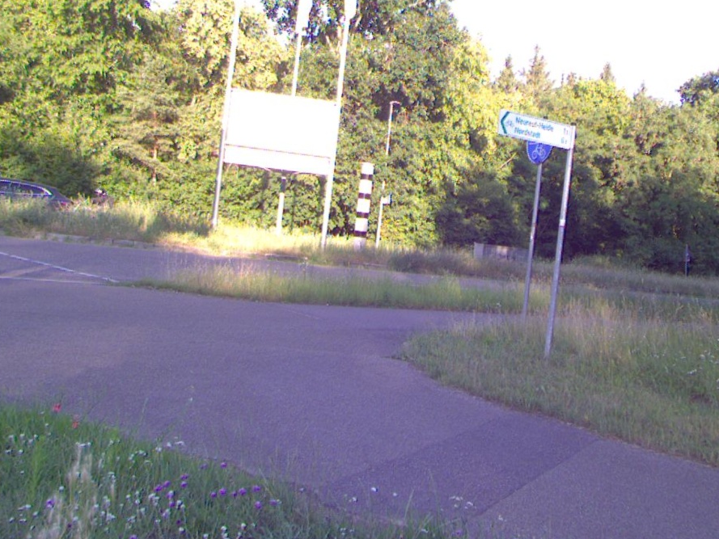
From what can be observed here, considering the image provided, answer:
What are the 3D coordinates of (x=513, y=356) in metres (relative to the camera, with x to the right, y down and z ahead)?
(1.70, 0.92, 8.67)

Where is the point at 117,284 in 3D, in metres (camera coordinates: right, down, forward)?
(-3.89, 0.22, 13.35)

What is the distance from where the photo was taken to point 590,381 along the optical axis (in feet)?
25.6

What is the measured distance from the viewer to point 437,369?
769cm

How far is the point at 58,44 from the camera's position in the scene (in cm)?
4852

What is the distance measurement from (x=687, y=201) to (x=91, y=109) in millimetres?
44269

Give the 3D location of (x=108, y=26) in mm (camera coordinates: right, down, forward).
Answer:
(-15181, -14321, 49776)

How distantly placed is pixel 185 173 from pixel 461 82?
20994 mm

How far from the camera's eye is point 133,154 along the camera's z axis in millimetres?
44220

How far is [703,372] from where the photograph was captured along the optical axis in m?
7.98

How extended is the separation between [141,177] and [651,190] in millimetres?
39394

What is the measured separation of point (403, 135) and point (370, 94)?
4408 millimetres

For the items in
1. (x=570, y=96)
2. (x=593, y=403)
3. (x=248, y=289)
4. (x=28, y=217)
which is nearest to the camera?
(x=593, y=403)

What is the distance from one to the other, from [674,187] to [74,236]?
51.9 meters

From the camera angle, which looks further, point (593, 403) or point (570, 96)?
point (570, 96)

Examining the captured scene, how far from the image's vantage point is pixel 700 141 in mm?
62490

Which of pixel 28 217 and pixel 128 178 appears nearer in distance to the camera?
pixel 28 217

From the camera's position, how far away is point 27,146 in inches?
1643

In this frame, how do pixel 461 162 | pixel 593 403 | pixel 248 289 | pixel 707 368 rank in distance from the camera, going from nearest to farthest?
pixel 593 403, pixel 707 368, pixel 248 289, pixel 461 162

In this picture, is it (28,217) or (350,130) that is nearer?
(28,217)

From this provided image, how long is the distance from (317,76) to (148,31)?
40.8ft

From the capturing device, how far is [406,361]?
8.26 metres

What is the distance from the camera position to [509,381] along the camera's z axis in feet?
23.7
